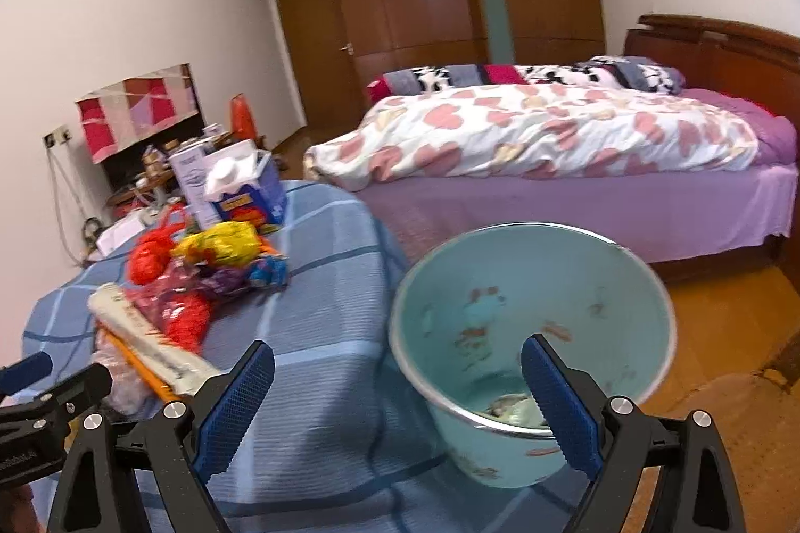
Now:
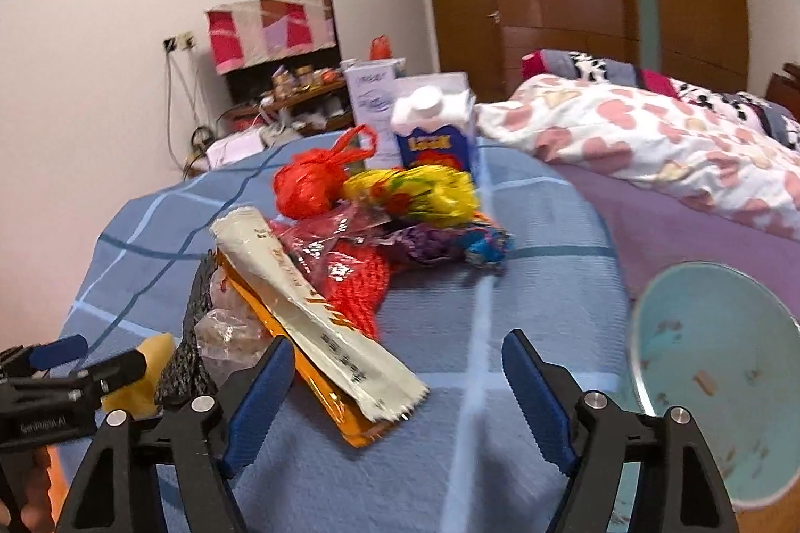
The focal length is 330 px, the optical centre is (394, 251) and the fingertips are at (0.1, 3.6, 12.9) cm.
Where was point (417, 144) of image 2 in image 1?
[227, 206]
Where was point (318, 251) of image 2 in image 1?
[156, 303]
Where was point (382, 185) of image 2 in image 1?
[192, 246]
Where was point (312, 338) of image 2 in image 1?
[150, 356]
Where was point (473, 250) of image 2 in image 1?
[253, 277]
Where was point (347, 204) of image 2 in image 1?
[171, 266]
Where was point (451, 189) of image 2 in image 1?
[231, 237]
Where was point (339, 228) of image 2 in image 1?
[167, 284]
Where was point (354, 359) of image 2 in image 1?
[175, 365]
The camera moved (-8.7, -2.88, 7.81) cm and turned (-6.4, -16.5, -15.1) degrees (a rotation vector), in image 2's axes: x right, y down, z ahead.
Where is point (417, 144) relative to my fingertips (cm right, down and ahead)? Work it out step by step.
Same point in image 1: (227, 206)
Lens distortion: too large to triangulate
Depth by eye ~ 30.1 cm
Right of the camera ~ 2.2 cm
Down from the camera ~ -10.1 cm
Offset = (right, down, depth) - fingertips = (2.2, -10.1, 30.1) - (0.1, 3.6, 12.9) = (2.1, -13.7, 17.2) cm
If I closed now, would that point be between the fingertips? no
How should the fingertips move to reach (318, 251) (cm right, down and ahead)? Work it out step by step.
Same point in image 1: (156, 303)
Lens distortion: too large to triangulate
Depth by eye ~ 19.1 cm
Right of the camera = (x - centre x) * depth / focal length = (318 - 394) * 19.1 / 330 = -4.4 cm
Down from the camera = (y - centre y) * depth / focal length = (251 - 251) * 19.1 / 330 = 0.0 cm
Offset = (right, down, depth) - fingertips = (-4.4, 0.0, 19.1) - (0.1, 3.6, 12.9) = (-4.5, -3.6, 6.2) cm
If I closed now, would that point be between the fingertips? no
